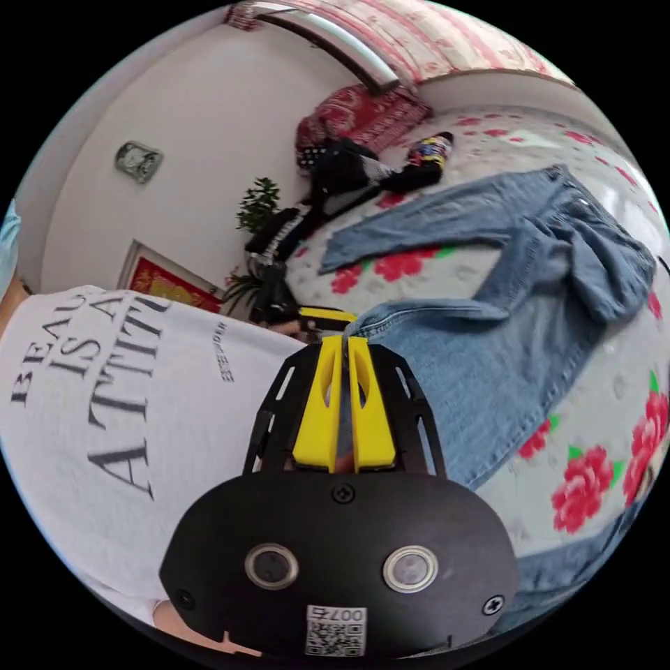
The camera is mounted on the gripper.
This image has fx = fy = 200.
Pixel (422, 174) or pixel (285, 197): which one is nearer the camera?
pixel (422, 174)
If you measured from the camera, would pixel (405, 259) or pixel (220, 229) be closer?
pixel (405, 259)
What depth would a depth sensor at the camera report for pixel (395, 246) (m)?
approximately 0.58 m
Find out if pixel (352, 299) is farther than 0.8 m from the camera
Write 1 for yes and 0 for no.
0
